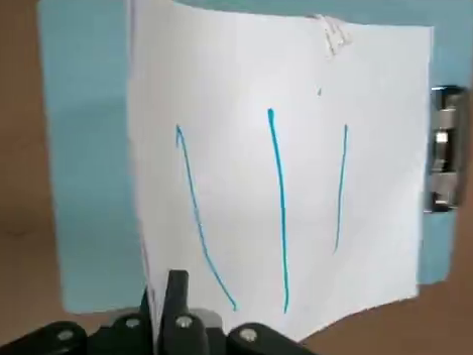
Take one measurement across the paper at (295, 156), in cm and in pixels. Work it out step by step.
Physical span ≈ 22.3 cm
Opposite edges: (130, 146), (424, 165)
Apparent span = √((424 − 130)² + (165 − 146)²) = 295 px
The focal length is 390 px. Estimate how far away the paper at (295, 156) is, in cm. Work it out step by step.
Depth = focal length × physical span / apparent span = 390 × 22.3 / 295 = 29.5 cm
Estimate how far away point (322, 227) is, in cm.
29.4
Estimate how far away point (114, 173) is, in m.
0.272
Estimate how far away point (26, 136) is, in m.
0.260
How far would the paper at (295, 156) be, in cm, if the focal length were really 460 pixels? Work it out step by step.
Depth = focal length × physical span / apparent span = 460 × 22.3 / 295 = 34.8 cm
